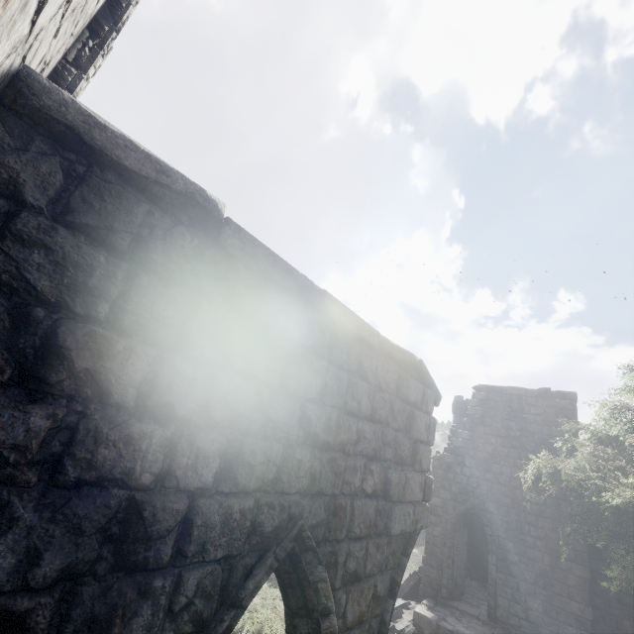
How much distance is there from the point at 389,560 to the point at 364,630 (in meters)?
0.75

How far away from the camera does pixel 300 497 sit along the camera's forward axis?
2.86 m

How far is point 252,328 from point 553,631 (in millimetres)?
17637

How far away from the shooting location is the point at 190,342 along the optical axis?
2145 mm

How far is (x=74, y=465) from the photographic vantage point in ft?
5.34

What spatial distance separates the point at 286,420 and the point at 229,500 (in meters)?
0.74

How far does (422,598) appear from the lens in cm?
1430

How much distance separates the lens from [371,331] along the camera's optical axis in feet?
12.8

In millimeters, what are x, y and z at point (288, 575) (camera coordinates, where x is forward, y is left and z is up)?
(2836, 253, -2309)

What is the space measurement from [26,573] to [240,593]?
1.36m

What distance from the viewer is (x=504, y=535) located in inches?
539

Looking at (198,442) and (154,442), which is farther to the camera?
(198,442)

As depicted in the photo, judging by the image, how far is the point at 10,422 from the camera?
57.4 inches

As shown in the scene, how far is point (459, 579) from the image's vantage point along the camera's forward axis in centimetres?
1430

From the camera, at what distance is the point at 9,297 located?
148 cm

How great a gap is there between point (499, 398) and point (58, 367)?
18.1 metres

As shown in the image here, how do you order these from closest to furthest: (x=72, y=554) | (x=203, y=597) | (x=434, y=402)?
1. (x=72, y=554)
2. (x=203, y=597)
3. (x=434, y=402)

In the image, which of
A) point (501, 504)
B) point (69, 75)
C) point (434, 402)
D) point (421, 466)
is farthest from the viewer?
point (501, 504)

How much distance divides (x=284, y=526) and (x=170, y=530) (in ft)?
3.47

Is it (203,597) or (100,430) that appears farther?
(203,597)

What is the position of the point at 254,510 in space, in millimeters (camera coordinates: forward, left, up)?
(2461, 488, -1503)

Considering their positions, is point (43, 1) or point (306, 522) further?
point (306, 522)

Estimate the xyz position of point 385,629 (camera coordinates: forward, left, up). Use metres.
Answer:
(3.67, -0.80, -3.61)
